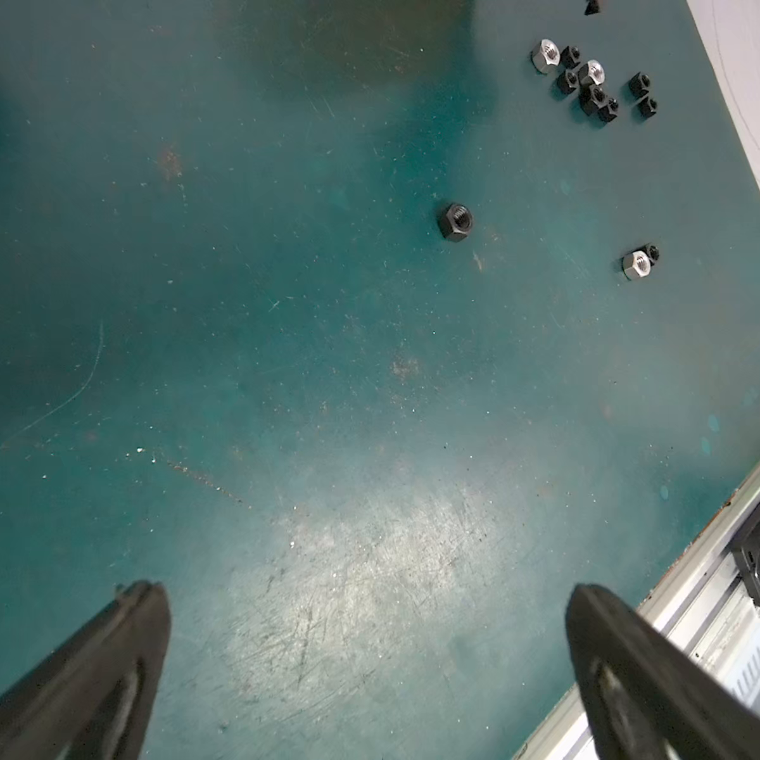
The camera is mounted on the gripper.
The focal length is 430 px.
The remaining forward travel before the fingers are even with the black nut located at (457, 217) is 28 cm.
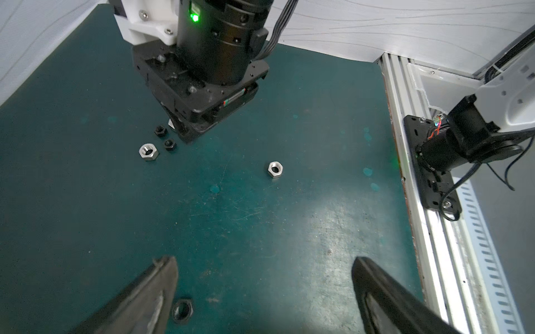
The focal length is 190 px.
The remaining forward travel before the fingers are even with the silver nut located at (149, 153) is 22 cm.
